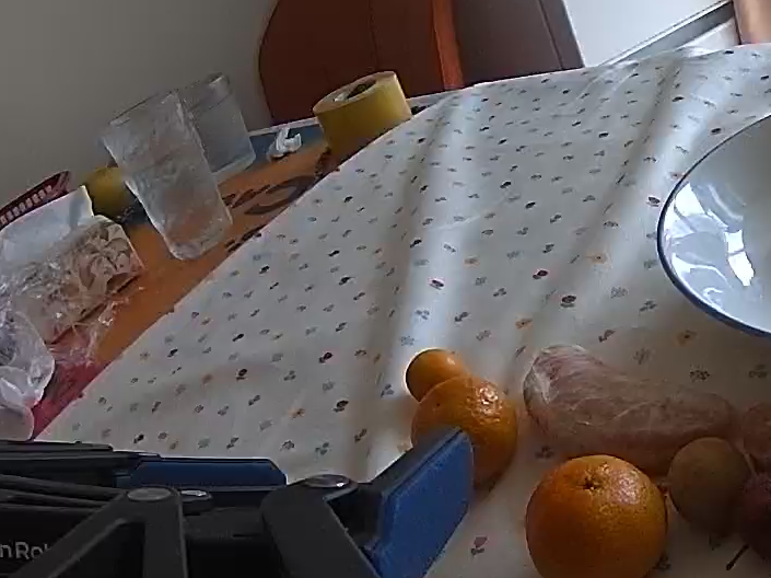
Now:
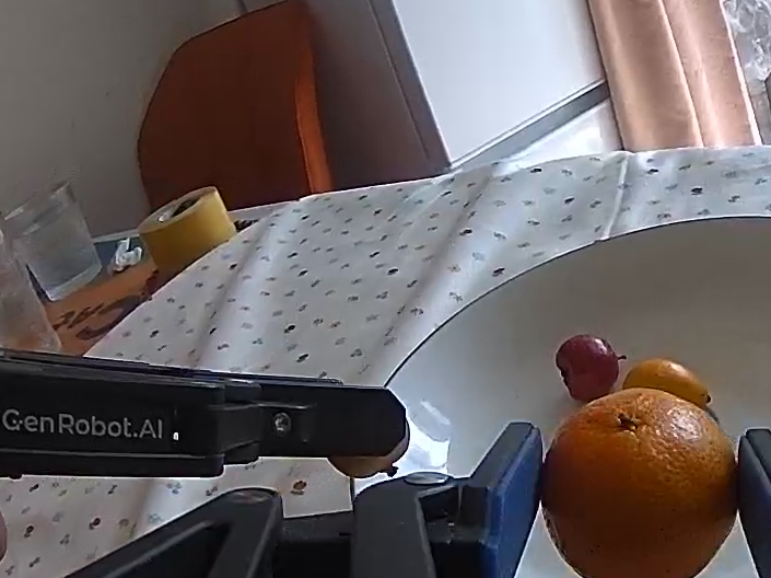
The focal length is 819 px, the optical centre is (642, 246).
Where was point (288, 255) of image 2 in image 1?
[480, 129]
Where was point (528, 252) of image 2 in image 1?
[740, 116]
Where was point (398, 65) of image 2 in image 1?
out of view
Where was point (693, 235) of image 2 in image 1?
out of view
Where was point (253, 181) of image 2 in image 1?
hidden
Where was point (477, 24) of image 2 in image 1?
out of view
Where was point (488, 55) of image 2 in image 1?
out of view
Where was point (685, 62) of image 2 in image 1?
out of view
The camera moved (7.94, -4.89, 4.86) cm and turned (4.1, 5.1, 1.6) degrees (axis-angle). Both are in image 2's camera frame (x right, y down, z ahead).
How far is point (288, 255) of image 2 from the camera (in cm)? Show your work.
Same point in image 1: (480, 129)
Lens distortion: too large to triangulate
Depth: about 56.9 cm
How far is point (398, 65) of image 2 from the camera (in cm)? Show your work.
Same point in image 1: out of view, so can't triangulate
Depth: about 109.2 cm
